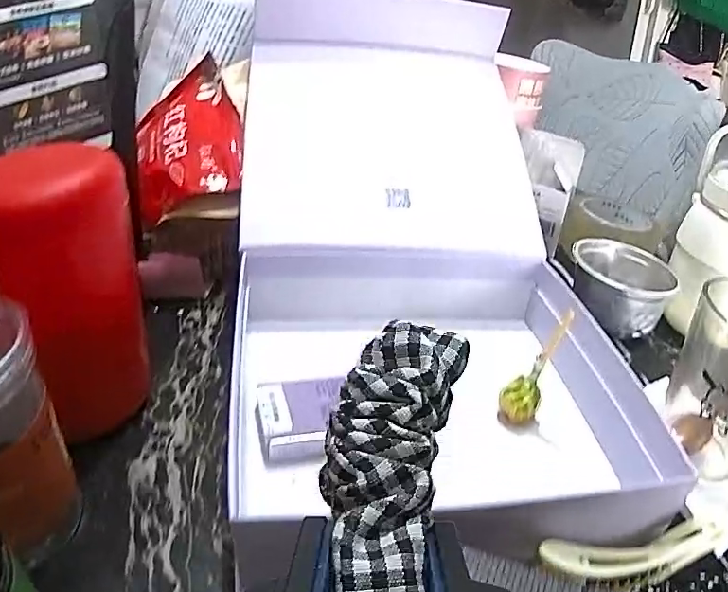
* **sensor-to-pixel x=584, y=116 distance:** 85.5 cm
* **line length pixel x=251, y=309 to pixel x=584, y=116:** 68.9 cm
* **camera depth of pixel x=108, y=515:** 26.1 cm
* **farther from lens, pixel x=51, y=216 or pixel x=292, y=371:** Pixel x=292, y=371
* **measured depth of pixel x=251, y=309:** 40.7 cm
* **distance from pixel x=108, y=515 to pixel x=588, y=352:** 30.3 cm
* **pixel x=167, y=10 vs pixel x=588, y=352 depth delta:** 18.2 cm
